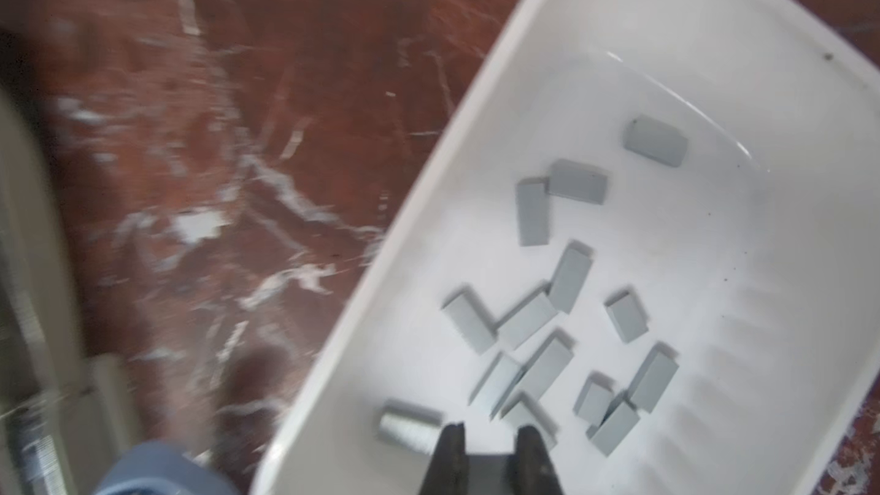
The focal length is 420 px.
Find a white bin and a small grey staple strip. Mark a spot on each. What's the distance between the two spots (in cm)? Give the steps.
White bin: pixel (772, 246), depth ≈ 18.3 cm
Small grey staple strip: pixel (571, 272), depth ≈ 19.3 cm
Difference across the image ≈ 8.8 cm
Depth difference = 19.3 - 18.3 = 1.0 cm
Distance = sqrt(difference across the image^2 + depth difference^2) = sqrt(8.8^2 + 1.0^2) = 8.9 cm
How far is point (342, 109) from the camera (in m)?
0.188
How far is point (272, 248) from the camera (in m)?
0.188
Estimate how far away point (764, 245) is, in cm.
18.6
